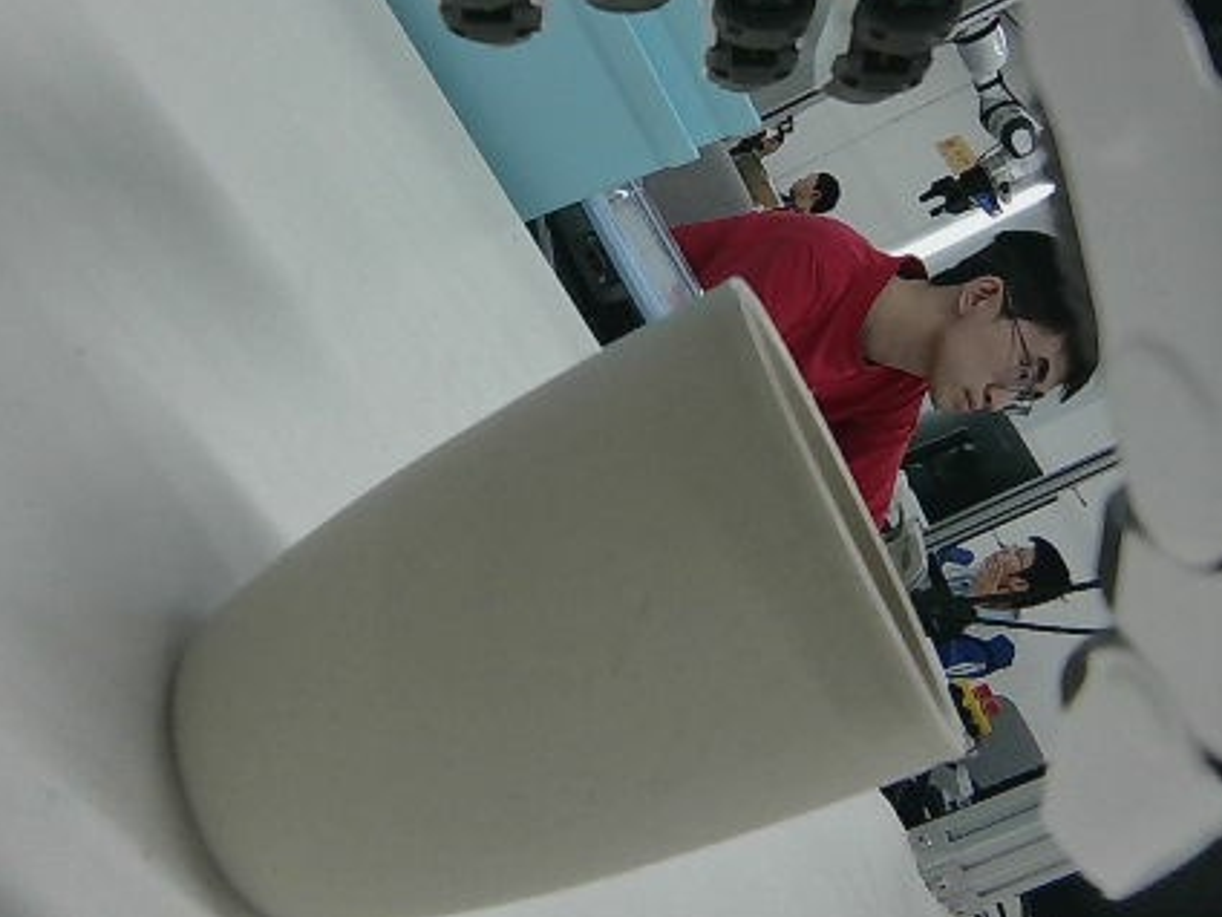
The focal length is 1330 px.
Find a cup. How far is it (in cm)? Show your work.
Pixel: (566, 653)
Endpoints: (428, 454), (628, 869)
Apparent size = √((628 - 428)² + (869 - 454)²) = 461 px
Real size ≈ 6.6 cm
Distance from the camera = focal length · real size / apparent size = 1330 · 6.6 / 461 = 19.0 cm
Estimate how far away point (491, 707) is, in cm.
17.7
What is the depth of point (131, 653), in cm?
20.4
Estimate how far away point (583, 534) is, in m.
0.176
